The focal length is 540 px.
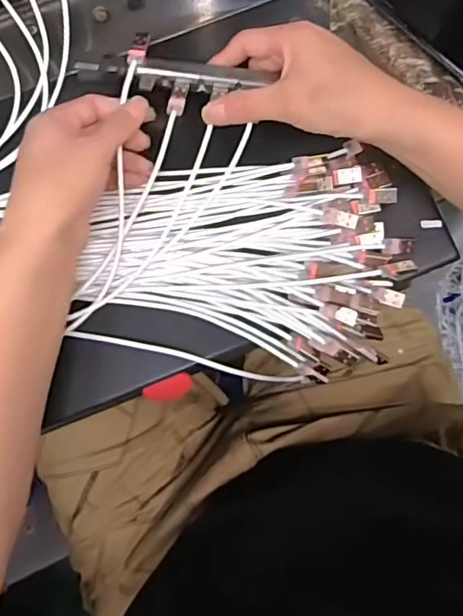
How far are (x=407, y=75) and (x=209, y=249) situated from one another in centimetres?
21.4

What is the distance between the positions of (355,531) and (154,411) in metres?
0.26

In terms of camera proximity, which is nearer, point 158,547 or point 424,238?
point 424,238

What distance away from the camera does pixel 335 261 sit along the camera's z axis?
0.40 meters

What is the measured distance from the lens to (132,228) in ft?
1.33

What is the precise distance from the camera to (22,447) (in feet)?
1.19

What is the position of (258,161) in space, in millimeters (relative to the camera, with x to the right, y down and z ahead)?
(23, -121, 426)

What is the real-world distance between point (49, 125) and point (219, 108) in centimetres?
11.7

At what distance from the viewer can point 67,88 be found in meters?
0.41

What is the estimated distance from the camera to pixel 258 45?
36.7 cm

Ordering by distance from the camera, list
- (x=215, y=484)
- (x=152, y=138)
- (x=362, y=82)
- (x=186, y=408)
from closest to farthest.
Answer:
1. (x=362, y=82)
2. (x=152, y=138)
3. (x=215, y=484)
4. (x=186, y=408)

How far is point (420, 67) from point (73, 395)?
14.65 inches

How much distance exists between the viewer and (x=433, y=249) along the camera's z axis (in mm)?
413

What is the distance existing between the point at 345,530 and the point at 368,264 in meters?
0.18

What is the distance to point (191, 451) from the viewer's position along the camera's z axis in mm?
595

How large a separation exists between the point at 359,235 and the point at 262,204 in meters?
0.08

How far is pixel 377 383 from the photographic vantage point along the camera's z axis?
1.865 feet

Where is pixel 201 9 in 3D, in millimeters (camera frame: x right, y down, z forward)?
(-26, -256, 426)

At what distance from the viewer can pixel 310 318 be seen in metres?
0.41

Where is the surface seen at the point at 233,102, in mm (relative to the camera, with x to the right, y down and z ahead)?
(2, -146, 363)

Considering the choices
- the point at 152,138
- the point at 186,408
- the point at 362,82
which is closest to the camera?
the point at 362,82

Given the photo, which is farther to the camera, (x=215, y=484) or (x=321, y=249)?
(x=215, y=484)

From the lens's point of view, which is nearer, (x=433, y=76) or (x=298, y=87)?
(x=298, y=87)
